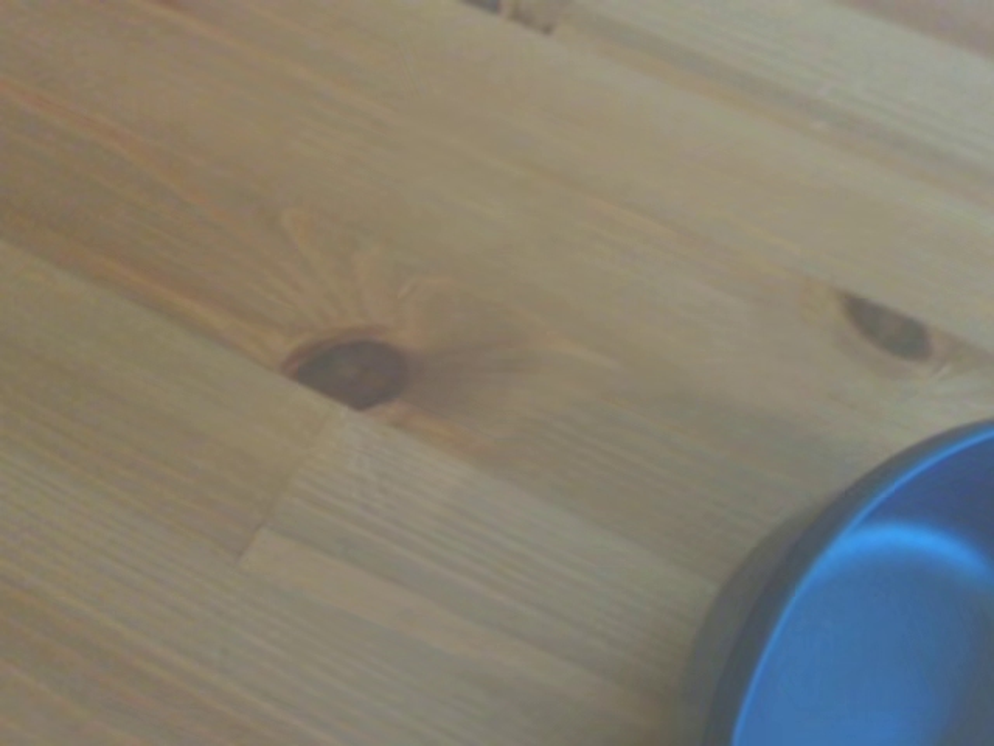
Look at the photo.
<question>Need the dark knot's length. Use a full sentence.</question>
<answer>In the real world, the longest dimension of the dark knot is about 1.0 in.</answer>
